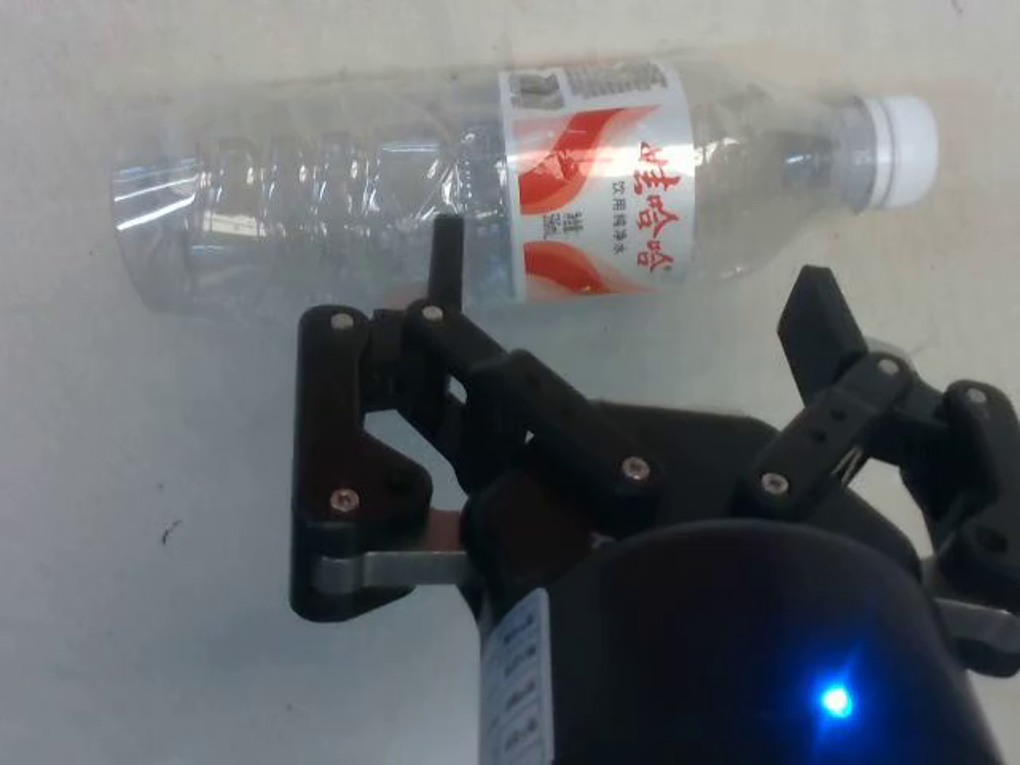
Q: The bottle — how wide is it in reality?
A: The bottle has a width of 7 cm.
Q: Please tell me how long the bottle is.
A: At its longest, the bottle measures roughly 22 cm.
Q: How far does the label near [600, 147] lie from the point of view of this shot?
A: In camera coordinates, the label near [600, 147] has a depth of 25 cm.
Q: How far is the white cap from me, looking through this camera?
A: The estimated depth of the white cap from the camera is 27 cm.
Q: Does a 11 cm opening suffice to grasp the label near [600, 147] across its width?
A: yep
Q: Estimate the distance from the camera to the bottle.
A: The picture puts the bottle at a depth of 25 cm.
